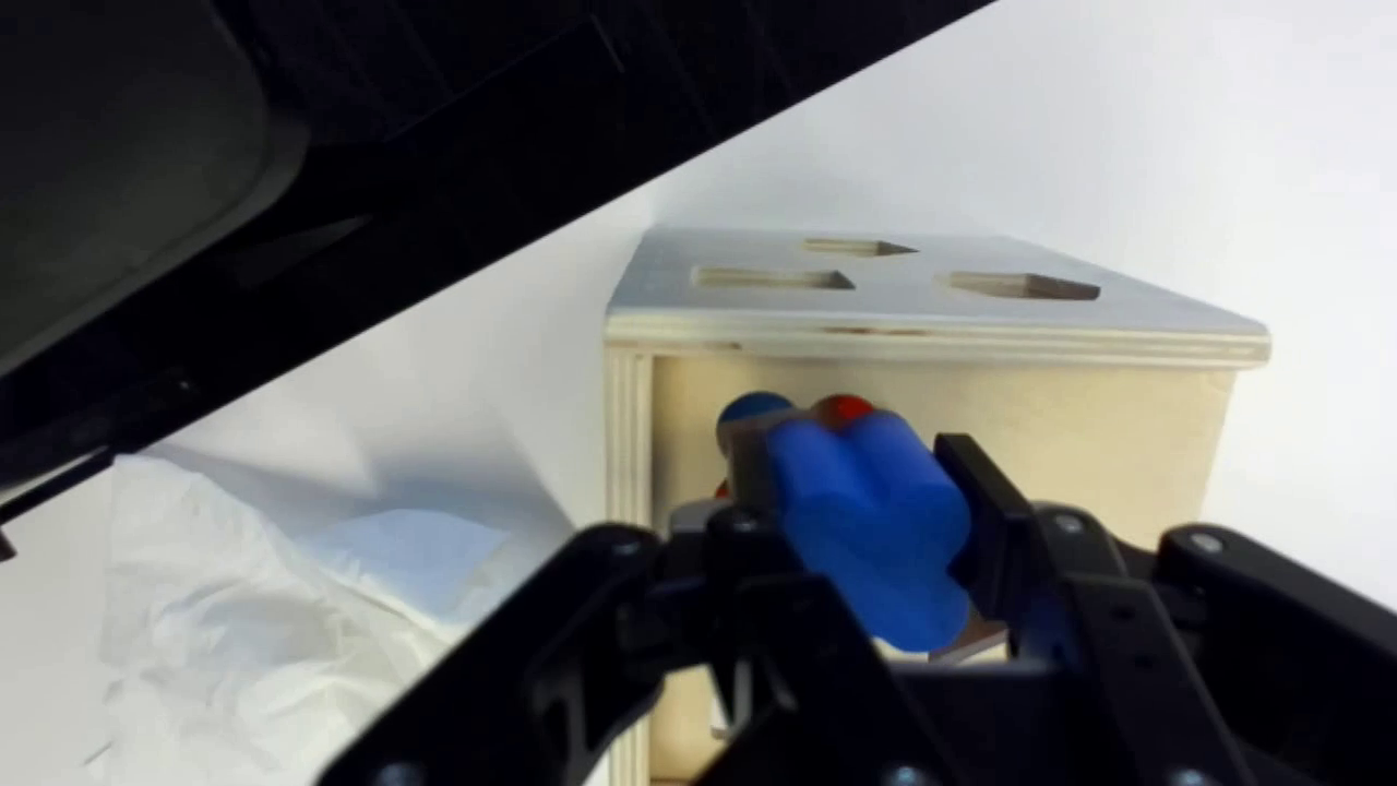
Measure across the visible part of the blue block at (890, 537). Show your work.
Real size ~ 5.0 cm
Edge pixels: (799, 420), (961, 629)
Size in the image = sqrt((961 - 799)**2 + (629 - 420)**2) = 264 px
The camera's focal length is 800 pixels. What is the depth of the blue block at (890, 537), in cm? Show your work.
Depth = focal length * real size / size in the image = 800 * 5.0 / 264 = 15.2 cm
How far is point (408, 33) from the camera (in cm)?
99.7
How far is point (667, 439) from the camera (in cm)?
18.2
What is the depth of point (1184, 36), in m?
0.288
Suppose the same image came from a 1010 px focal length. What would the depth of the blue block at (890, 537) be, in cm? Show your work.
Depth = focal length * real size / size in the image = 1010 * 5.0 / 264 = 19.1 cm
